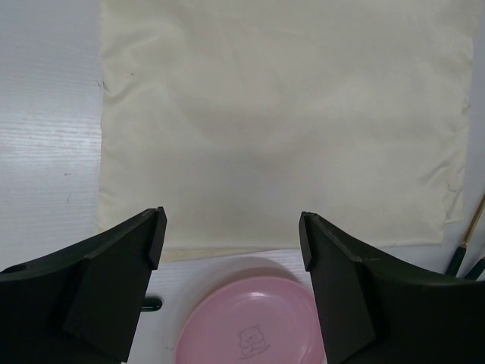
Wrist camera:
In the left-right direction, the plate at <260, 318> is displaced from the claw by 0.029 metres to the right.
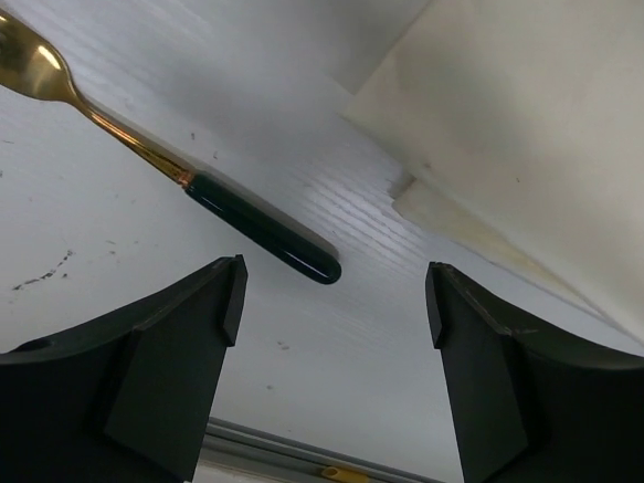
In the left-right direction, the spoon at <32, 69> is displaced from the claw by 0.106 metres to the left.
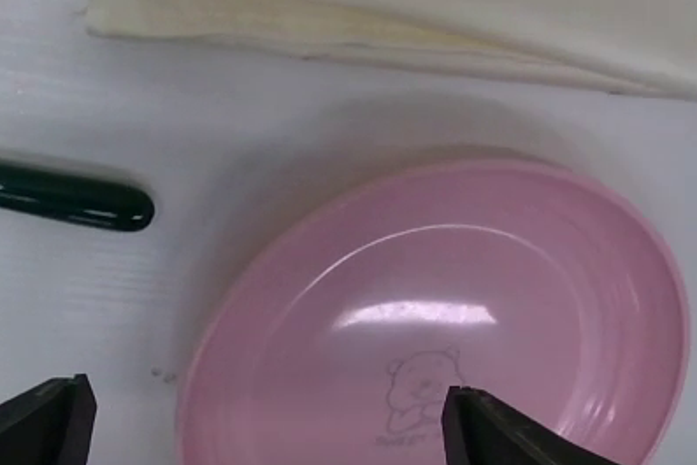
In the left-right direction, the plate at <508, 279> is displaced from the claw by 0.087 metres to the right.
